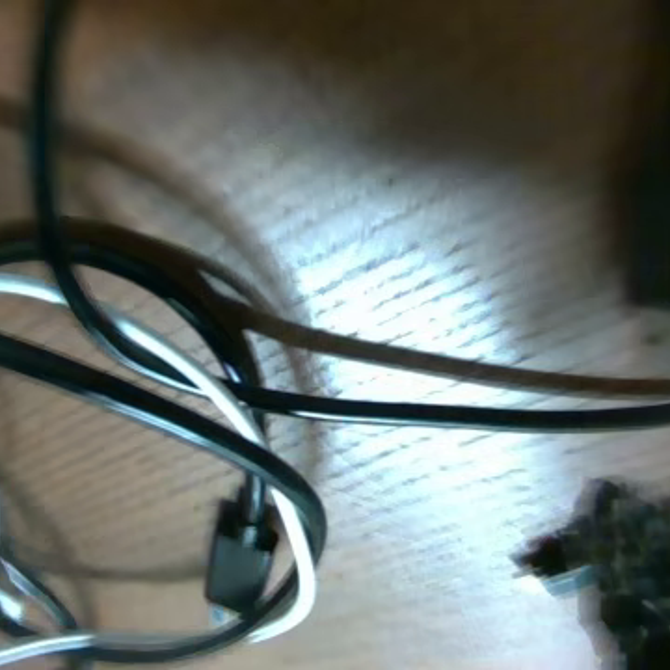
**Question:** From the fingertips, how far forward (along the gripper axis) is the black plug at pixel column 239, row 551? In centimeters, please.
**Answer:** 3.2

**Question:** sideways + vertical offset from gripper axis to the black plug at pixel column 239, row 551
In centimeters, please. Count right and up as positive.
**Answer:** -0.9, -3.1

